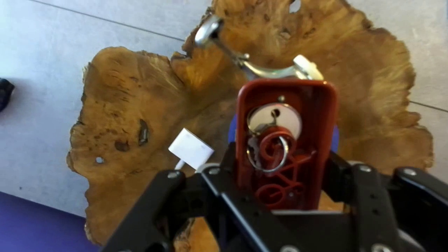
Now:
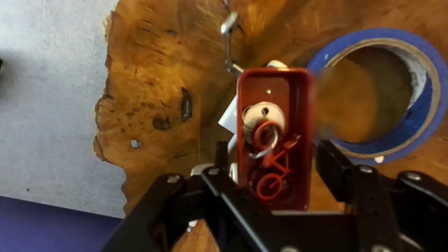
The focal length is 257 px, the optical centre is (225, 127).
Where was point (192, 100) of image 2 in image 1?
[148, 129]
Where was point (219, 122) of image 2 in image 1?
[169, 148]
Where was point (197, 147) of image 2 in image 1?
[151, 166]
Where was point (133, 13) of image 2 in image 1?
[104, 65]
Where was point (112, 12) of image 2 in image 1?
[89, 63]
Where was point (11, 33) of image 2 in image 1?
[23, 66]
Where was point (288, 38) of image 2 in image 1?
[225, 88]
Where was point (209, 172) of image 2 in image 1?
on the gripper
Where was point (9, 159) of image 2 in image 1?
[9, 162]
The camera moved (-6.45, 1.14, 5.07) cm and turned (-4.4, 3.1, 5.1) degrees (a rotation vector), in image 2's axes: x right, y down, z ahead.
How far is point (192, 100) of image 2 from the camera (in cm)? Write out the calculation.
Same point in image 1: (148, 129)
Lens distortion: small
With the camera's turn undone = (148, 129) rotated by (4.4, -3.1, -5.1) degrees = (132, 117)
Parallax in x = 132 − 192 = -60 px
Pixels from centre = 132 − 225 = -93 px
Depth = (focal length × move right − pixels from centre × move ahead) ÷ parallax = (257 × (-6.45) − (-93) × 5.07) ÷ (-60) = (-1657.65 − (-471.51)) ÷ (-60) = -1186.14 ÷ (-60) = 19.8 cm
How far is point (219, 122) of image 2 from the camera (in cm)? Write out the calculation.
Same point in image 1: (169, 148)
Lens distortion: small
With the camera's turn undone = (169, 148) rotated by (4.4, -3.1, -5.1) degrees = (156, 134)
Parallax in x = 156 − 219 = -63 px
Pixels from centre = 156 − 225 = -69 px
Depth = (focal length × move right − pixels from centre × move ahead) ÷ parallax = (257 × (-6.45) − (-69) × 5.07) ÷ (-63) = (-1657.65 − (-349.83)) ÷ (-63) = -1307.82 ÷ (-63) = 20.8 cm
